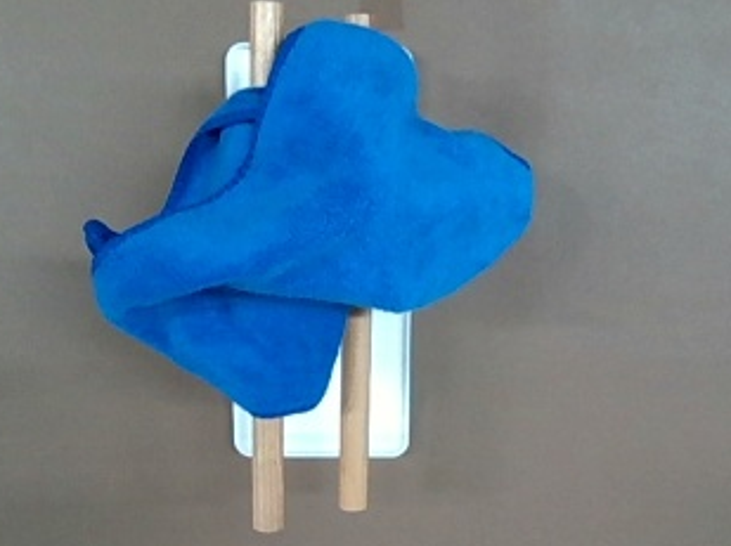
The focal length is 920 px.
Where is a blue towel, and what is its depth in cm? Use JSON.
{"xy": [320, 202], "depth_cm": 35.8}
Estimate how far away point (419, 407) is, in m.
0.564
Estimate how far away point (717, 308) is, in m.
0.557
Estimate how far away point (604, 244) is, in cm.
54.7
